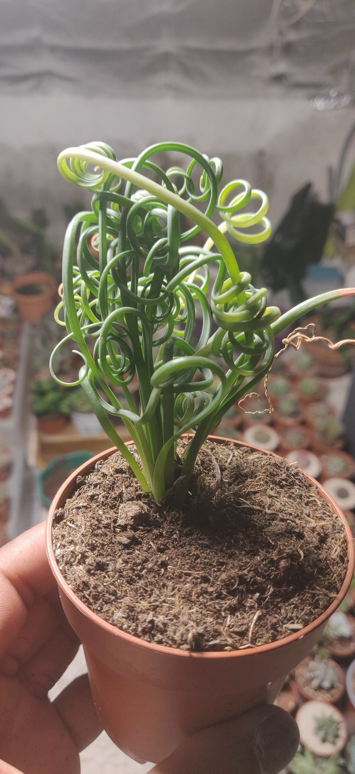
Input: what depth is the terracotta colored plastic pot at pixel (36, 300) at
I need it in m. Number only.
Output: 1.079
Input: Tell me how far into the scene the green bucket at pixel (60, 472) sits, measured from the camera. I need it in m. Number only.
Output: 1.062
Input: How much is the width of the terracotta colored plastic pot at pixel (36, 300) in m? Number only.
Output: 0.107
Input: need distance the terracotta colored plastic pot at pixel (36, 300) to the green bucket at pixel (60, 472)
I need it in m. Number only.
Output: 0.352
